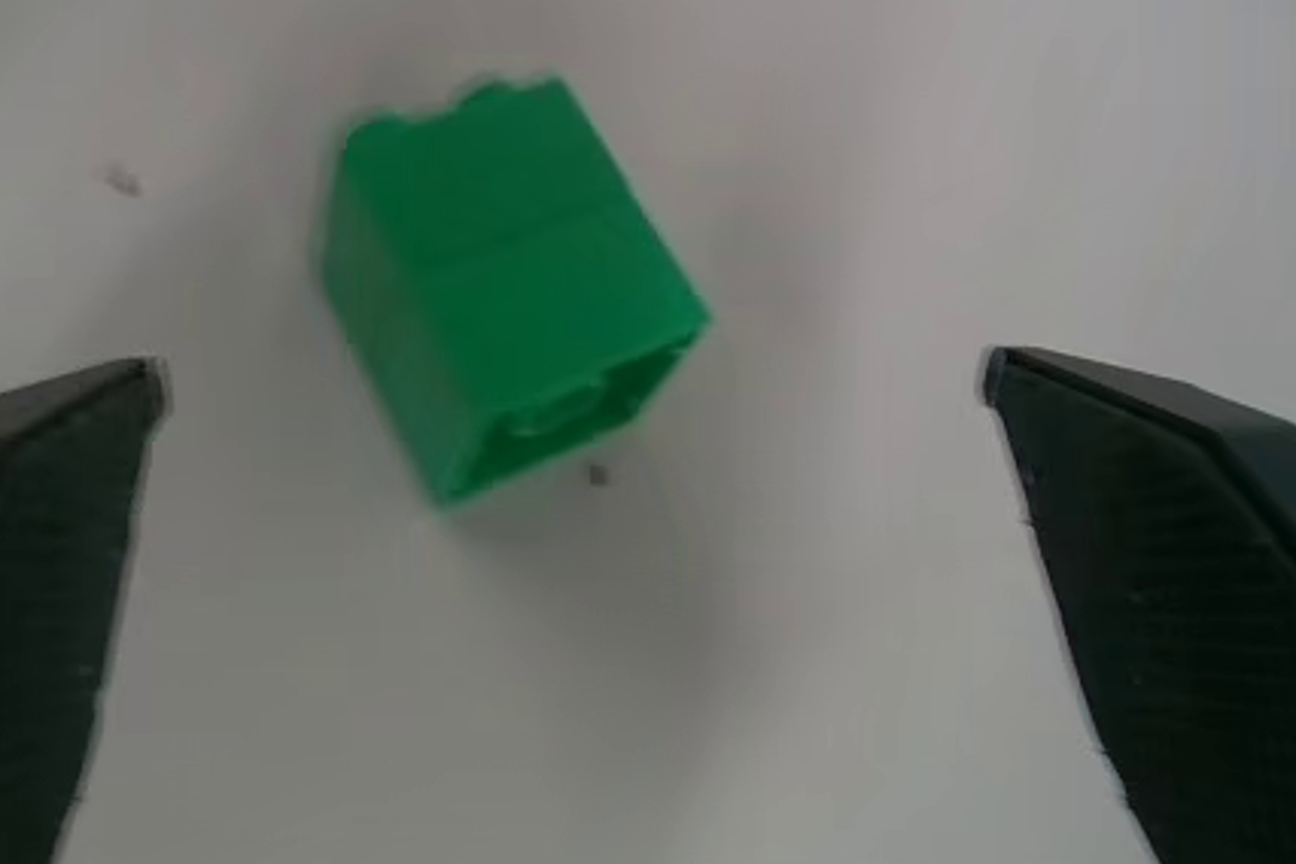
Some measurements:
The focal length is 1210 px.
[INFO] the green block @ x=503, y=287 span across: 1.6 inches
